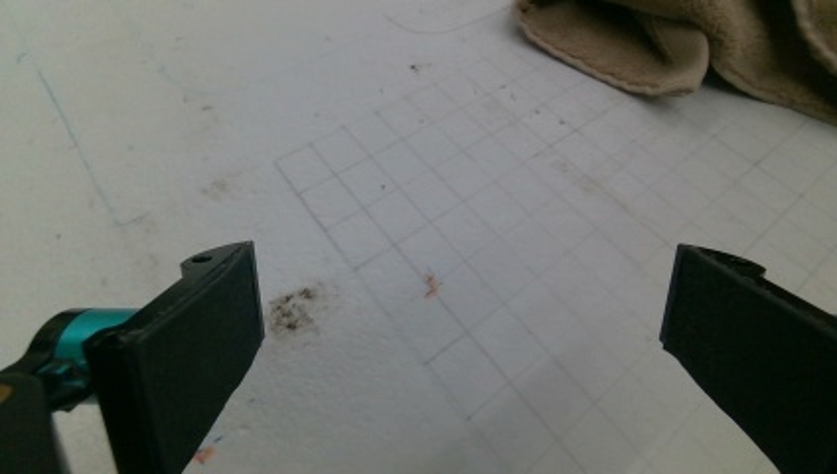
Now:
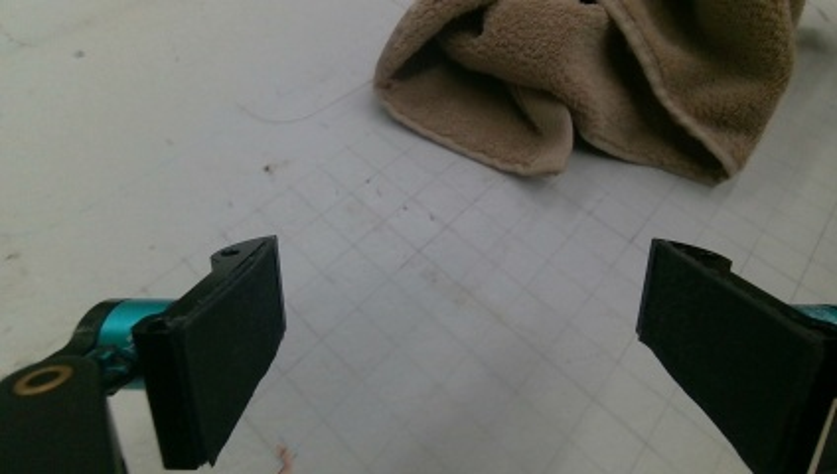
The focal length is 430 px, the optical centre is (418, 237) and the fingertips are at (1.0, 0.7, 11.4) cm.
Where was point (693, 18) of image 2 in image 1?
out of view
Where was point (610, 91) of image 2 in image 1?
[751, 22]
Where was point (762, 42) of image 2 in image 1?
out of view
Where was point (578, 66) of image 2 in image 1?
out of view
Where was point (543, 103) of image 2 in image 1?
[678, 31]
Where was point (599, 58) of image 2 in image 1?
out of view
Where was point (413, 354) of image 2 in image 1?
[545, 224]
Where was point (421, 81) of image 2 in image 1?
[554, 11]
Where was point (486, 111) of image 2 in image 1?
[615, 40]
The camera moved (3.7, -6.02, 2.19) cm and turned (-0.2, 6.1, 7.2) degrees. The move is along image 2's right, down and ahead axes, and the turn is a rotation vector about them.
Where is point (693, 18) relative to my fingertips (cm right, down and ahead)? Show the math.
Match in image 1: out of view, so can't triangulate
Estimated depth ≈ 22.2 cm
Right of the camera ≈ 14.4 cm
Down from the camera ≈ -11.4 cm
Offset = (right, down, depth) − fingertips = (14.4, -11.4, 22.2) − (1.0, 0.7, 11.4) = (13.4, -12.1, 10.8) cm
Would closing now pinch that exact spot? no
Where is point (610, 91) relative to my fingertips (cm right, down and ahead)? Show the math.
Match in image 1: (751, 22)
Lens distortion: small
Without the rotation = (751, 22) rotated by (0.2, -6.1, -7.2) degrees = (657, 0)
Shift in y = 0 − 91 = -91 px
Pixels from centre = 0 − 237 = -237 px
Depth = (focal length × move down − pixels from centre × move ahead) ÷ shift = (430 × (-6.02) − (-237) × 2.19) ÷ (-91) = (-2588.6 − (-519.03)) ÷ (-91) = -2069.57 ÷ (-91) = 22.7 cm
Right of the camera = (x − centre x) × depth ÷ focal length = (610 − 418) × 22.7 ÷ 430 = 10.1 cm
Down from the camera = (y − centre y) × depth ÷ focal length = (91 − 237) × 22.7 ÷ 430 = -7.7 cm
Offset = (right, down, depth) − fingertips = (10.1, -7.7, 22.7) − (1.0, 0.7, 11.4) = (9.1, -8.4, 11.3) cm
Would closing now pinch that exact spot? no
